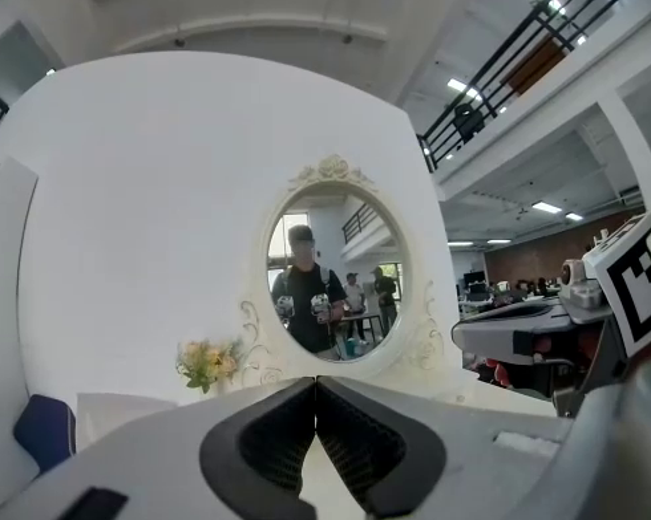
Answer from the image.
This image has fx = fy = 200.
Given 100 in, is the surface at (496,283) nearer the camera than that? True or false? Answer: False
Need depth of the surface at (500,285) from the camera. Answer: Depth: 4928 mm.
